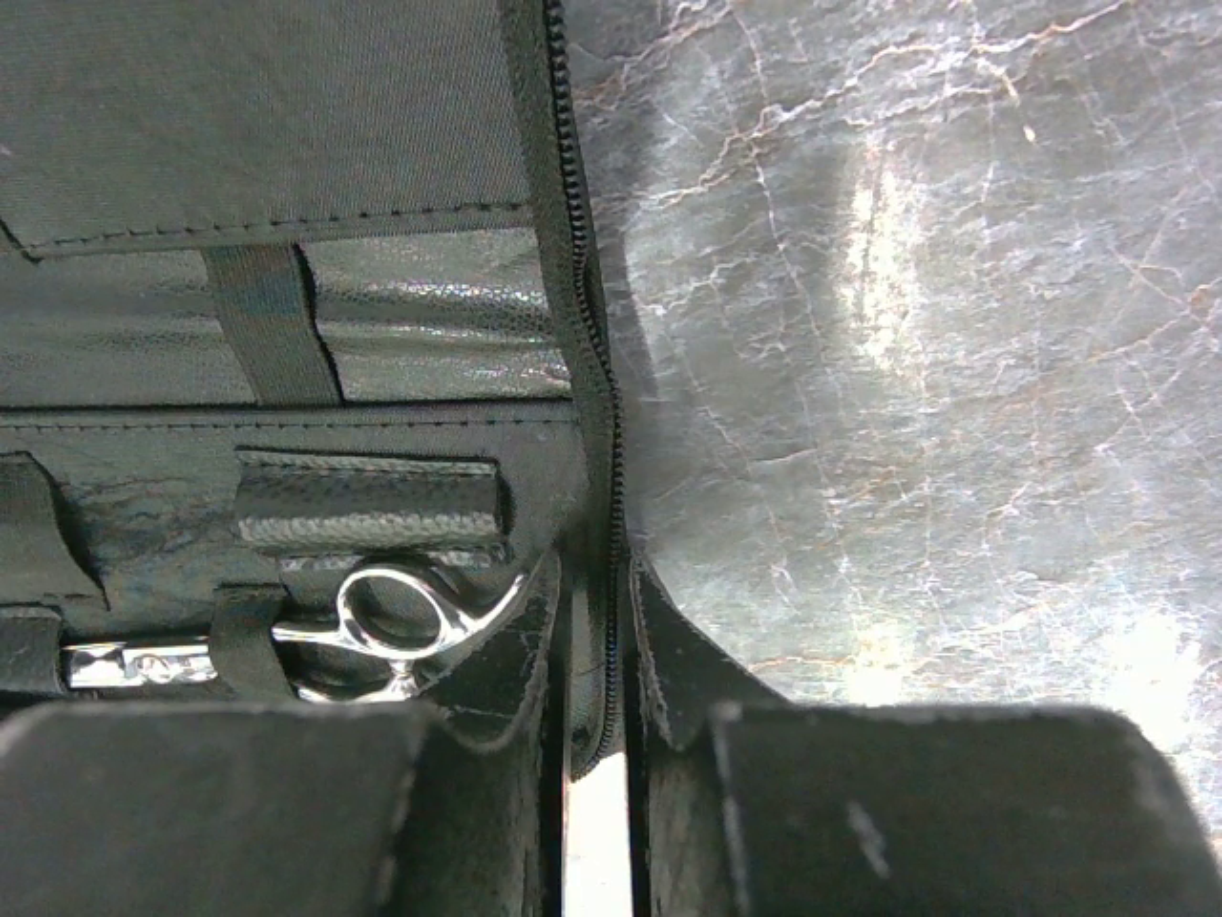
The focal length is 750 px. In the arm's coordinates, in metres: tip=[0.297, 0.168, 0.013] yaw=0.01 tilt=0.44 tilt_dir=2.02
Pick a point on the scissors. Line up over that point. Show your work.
Scissors: pixel (128, 663)
Spot straight below the gripper: (602, 550)
Offset right in the image: about -0.113 m
Offset up in the image: about -0.038 m
Image right, in the arm's axes = (cos(yaw), sin(yaw)) = (cos(0.01), sin(0.01)) = (1.000, 0.010)
Image up, in the arm's axes = (-sin(yaw), cos(yaw)) = (-0.010, 1.000)
Move = offset right * image right + offset up * image up = -0.113 * (1.000, 0.010) + (-0.038) * (-0.010, 1.000) = (-0.113, -0.039) m
New position = tip + move = (0.297, 0.168) + (-0.113, -0.039) = (0.184, 0.129) m
Length of the move = sqrt((-0.113)^2 + (-0.039)^2) = 0.120 m
Lined up already (within 0.02 m)? 0.120 >= 0.02, so no
